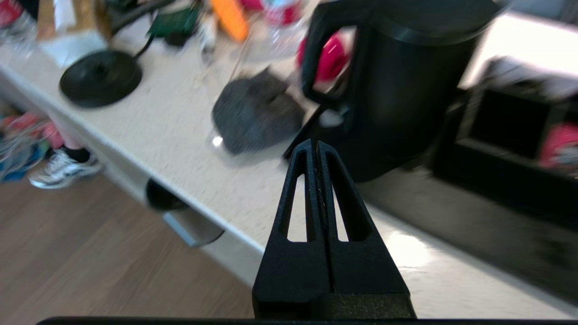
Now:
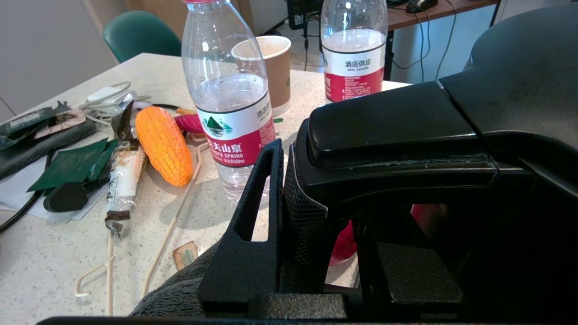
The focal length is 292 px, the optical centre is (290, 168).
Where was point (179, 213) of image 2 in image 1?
[241, 55]
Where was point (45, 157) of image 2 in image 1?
[148, 13]
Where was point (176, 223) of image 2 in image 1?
[239, 60]
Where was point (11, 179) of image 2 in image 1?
[131, 28]
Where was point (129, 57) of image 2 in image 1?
out of view
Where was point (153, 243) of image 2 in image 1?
[227, 68]
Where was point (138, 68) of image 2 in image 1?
out of view
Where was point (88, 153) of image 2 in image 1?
[180, 14]
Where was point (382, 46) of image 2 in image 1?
out of view
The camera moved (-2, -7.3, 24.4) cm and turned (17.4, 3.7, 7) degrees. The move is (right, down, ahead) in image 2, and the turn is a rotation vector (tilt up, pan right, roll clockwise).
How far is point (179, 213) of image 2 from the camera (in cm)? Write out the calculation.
In image 1: (241, 55)
Lens distortion: small
Without the rotation = (241, 55) rotated by (-17.4, -3.7, -7) degrees = (217, 155)
Parallax in y = 155 - 213 = -58 px
Pixels from centre = 155 - 168 = -13 px
Depth = (focal length · move down - pixels from centre · move ahead) / parallax = (292 · (-7.3) - (-13) · 24.4) / (-58) = (-2131.6 - (-317.2)) / (-58) = -1814.4 / (-58) = 31.3 cm
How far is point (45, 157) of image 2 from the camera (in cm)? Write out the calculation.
In image 1: (148, 13)
Lens distortion: small
Without the rotation = (148, 13) rotated by (-17.4, -3.7, -7) degrees = (127, 128)
Parallax in x = 127 - 45 = 82 px
Pixels from centre = 127 - 290 = -163 px
Depth = (focal length · move right - pixels from centre · move ahead) / parallax = (292 · (-2) - (-163) · 24.4) / 82 = (-584 - (-3977.2)) / 82 = 3393.2 / 82 = 41.4 cm
